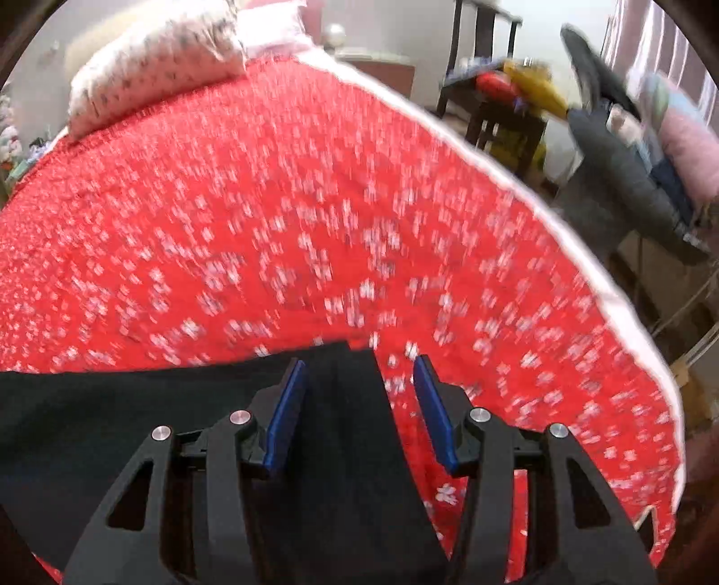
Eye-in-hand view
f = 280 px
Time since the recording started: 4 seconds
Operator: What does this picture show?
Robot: It shows a gripper with blue-padded fingers over a bed, where some black fabric lies on a red floral cover.
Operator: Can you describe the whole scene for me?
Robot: A bed with a red, white-flowered cover fills most of the view, with pillows at the far end and a piece of black fabric lying across the near part. Two black gripper fingers with blue pads reach in from the bottom. In the background there is a dark chair with things piled on it, and more fabric items are heaped at the right.
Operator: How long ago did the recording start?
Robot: The recording started 4 seconds ago.
Operator: Determine whether the red bedspread seen at 279,216 is positioned farther from the camera than pixel 313,375. (yes/no)
Robot: yes
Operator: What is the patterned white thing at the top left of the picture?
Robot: A pillow
